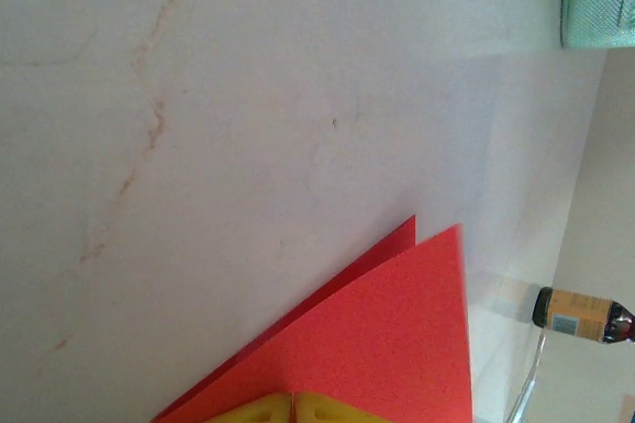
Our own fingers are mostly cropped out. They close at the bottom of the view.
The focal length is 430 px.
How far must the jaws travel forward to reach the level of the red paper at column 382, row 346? About 0.027 m
